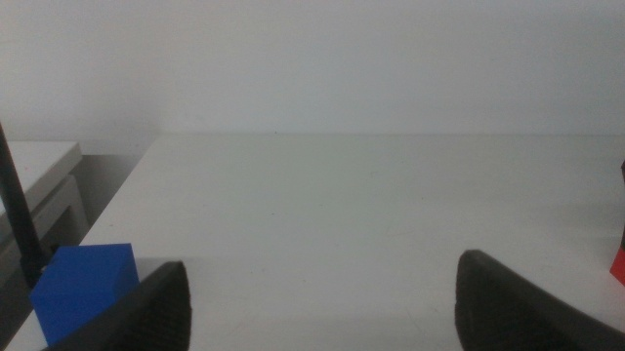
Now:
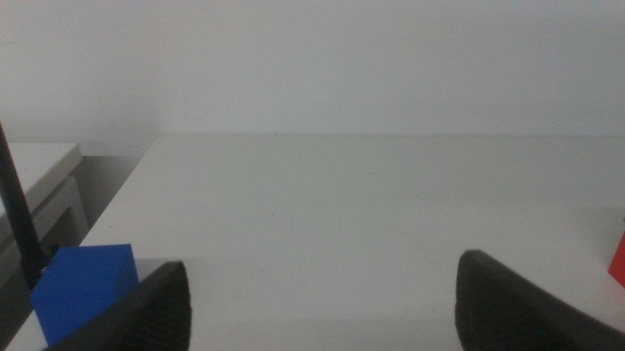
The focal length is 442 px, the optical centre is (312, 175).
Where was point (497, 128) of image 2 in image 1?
[498, 126]
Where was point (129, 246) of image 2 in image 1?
[129, 245]
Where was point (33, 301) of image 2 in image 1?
[33, 300]
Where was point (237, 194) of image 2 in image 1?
[237, 193]
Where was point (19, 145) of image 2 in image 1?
[18, 144]
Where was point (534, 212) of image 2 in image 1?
[535, 211]
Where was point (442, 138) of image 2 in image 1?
[443, 137]
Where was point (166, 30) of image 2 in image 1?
[166, 29]
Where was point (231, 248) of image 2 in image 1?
[232, 247]
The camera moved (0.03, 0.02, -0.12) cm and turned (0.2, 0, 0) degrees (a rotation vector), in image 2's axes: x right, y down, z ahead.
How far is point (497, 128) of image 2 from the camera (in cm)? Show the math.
In image 1: (498, 126)
Lens distortion: small
Corrected for the turn = (498, 126) rotated by (-0.2, 0, 0) degrees = (498, 128)
Disparity in x = 498 - 497 = 1 px, too small to triangulate
Depth ~ 64.7 cm
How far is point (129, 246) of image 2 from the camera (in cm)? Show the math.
In image 1: (129, 245)
Lens distortion: small
Corrected for the turn = (129, 245) rotated by (-0.2, 0, 0) degrees = (129, 247)
Disparity in y = 247 - 246 = 1 px, too small to triangulate
Depth ~ 33.3 cm
